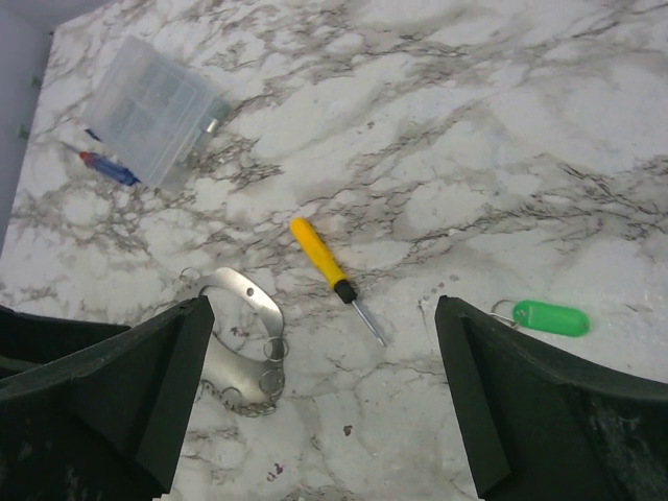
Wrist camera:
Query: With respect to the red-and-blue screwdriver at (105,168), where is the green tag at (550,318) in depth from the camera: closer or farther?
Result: closer
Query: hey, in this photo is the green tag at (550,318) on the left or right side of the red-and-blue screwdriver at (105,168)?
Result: right
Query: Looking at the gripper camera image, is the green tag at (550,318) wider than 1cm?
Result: Yes
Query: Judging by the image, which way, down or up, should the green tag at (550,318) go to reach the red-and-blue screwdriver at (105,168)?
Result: up
